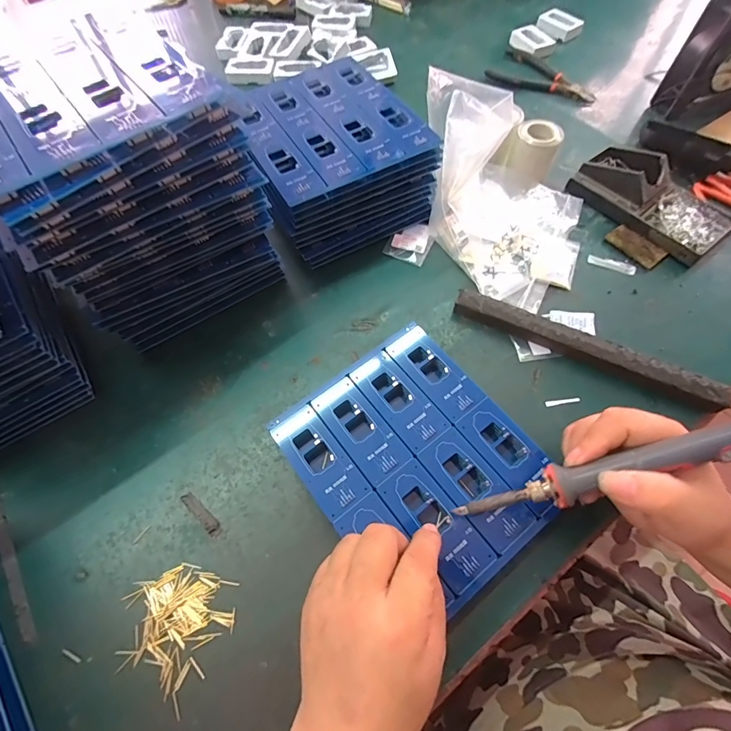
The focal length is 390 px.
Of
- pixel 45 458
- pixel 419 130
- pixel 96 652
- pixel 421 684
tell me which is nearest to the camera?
pixel 421 684

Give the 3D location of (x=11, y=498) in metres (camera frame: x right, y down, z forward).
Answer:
(-0.293, 0.110, 0.321)

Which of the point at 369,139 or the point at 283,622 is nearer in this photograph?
the point at 283,622

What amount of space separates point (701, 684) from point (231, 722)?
0.331 meters

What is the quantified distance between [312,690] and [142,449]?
0.749ft

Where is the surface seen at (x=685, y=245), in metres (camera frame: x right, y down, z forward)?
(0.338, -0.126, 0.409)

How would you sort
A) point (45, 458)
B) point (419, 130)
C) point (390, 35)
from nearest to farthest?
point (45, 458)
point (419, 130)
point (390, 35)

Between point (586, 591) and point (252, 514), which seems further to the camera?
point (586, 591)

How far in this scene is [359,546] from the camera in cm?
23.9

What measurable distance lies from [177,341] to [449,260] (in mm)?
290

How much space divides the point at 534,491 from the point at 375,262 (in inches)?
10.71

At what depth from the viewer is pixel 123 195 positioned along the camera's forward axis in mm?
248

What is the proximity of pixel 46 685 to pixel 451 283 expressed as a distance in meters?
0.451

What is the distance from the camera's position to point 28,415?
0.328 meters

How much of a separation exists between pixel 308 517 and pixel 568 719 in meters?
0.228

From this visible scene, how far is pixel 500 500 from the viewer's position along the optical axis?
0.268m

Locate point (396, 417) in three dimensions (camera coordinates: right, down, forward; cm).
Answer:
(2.6, 4.3, 32.3)

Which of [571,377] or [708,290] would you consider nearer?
[571,377]

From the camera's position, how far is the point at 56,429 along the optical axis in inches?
13.52

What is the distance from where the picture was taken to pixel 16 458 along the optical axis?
0.334 meters

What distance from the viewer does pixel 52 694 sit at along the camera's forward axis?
0.263 metres

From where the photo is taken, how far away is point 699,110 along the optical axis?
20.25 inches

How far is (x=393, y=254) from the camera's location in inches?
16.55
